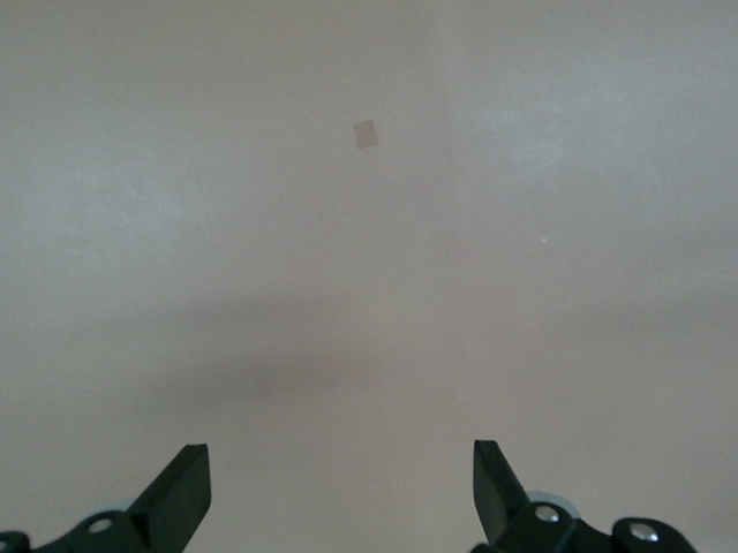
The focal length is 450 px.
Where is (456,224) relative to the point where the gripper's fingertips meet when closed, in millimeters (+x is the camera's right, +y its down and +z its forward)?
(110, -131, 370)

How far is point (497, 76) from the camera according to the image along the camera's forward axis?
506 mm

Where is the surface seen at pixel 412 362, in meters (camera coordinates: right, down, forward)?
(0.050, 0.102, 0.564)

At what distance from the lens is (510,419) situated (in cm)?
57.0

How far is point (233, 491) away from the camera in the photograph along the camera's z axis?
60.5 centimetres

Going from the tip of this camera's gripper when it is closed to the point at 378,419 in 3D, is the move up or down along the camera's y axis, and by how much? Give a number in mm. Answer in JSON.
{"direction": "down", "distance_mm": 117}

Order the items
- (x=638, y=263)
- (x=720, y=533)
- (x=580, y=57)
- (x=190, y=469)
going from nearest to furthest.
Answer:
(x=190, y=469) < (x=580, y=57) < (x=638, y=263) < (x=720, y=533)

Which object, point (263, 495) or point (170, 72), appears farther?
point (263, 495)

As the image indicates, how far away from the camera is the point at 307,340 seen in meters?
0.57

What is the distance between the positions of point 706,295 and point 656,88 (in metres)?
0.25

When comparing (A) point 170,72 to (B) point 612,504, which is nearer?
(A) point 170,72

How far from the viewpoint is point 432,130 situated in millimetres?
519

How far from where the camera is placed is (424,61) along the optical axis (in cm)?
50.7

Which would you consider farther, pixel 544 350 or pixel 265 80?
pixel 544 350

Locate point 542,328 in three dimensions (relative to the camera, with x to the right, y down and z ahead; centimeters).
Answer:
(20.9, 5.8, 54.9)

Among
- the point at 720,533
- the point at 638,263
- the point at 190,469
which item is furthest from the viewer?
the point at 720,533

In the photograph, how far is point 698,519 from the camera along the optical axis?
579mm

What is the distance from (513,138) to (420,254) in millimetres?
171

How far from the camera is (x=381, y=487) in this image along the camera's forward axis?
1.948ft

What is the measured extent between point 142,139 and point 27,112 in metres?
0.14

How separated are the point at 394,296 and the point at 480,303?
105mm

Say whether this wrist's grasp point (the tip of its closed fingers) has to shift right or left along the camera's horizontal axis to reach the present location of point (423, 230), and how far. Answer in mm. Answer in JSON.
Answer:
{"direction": "right", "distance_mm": 72}

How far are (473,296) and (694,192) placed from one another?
0.923 ft

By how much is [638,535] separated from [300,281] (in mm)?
487

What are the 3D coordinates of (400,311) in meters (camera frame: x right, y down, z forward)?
(0.035, 0.037, 0.555)

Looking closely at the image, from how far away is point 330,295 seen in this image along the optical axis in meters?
0.56

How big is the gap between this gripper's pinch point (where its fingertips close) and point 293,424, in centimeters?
45.0
